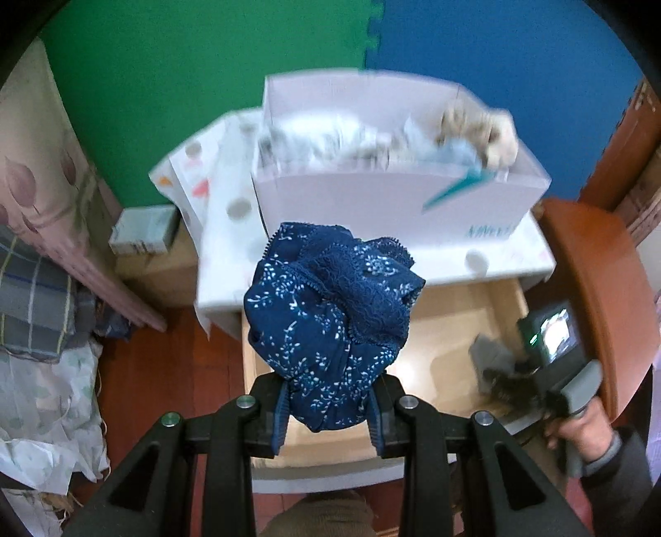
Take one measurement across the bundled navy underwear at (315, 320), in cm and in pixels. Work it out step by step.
Actual size ≈ 5.9 cm
Opposite edges: (246, 292), (398, 353)
Apparent size = √((398 - 246)² + (353 - 292)²) = 164 px
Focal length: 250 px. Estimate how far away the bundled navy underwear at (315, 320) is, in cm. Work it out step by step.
Distance = focal length × actual size / apparent size = 250 × 5.9 / 164 = 9.0 cm
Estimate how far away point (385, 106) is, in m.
0.30
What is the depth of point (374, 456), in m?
0.23
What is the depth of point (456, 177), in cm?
16.7
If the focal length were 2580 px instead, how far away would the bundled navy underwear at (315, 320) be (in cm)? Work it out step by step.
Distance = focal length × actual size / apparent size = 2580 × 5.9 / 164 = 92.8 cm
